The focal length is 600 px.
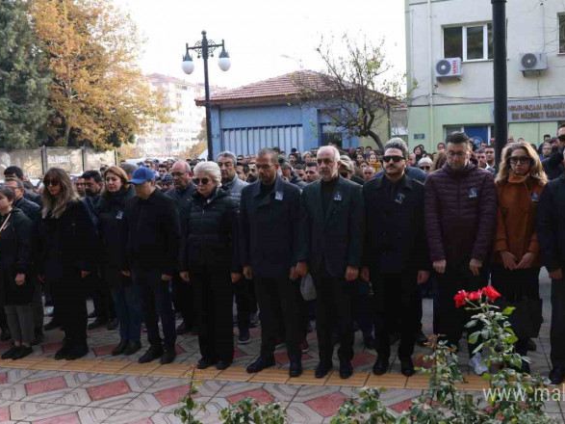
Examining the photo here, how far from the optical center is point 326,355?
18.6 ft

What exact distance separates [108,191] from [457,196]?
4033 mm

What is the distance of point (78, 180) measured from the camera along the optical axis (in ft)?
29.4

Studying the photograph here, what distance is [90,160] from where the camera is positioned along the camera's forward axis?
31755 millimetres

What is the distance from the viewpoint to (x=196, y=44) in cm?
1677

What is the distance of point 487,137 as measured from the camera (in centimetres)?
1971

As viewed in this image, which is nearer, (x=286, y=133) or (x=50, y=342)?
(x=50, y=342)

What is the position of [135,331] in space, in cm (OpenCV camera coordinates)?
(-164, 134, 677)

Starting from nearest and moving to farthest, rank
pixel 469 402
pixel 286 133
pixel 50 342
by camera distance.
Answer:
1. pixel 469 402
2. pixel 50 342
3. pixel 286 133

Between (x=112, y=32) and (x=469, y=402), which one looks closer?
(x=469, y=402)

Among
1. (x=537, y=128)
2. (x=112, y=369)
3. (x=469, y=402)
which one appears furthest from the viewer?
(x=537, y=128)

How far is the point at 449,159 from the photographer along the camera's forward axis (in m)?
5.33

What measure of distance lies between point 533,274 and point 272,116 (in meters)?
20.4

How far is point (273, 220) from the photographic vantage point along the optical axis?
5729mm

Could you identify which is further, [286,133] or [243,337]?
[286,133]

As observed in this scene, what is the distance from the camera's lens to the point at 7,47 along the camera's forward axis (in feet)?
97.3

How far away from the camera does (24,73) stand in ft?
99.4

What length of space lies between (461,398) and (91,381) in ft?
13.6

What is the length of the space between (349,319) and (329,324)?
0.22 meters

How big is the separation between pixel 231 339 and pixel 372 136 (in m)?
13.0

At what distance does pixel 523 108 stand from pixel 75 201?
15956 mm

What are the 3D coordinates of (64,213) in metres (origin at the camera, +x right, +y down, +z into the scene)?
(-2.43, 0.02, 6.78)

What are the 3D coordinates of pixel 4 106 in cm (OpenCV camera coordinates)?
(-1320, -502, 2914)
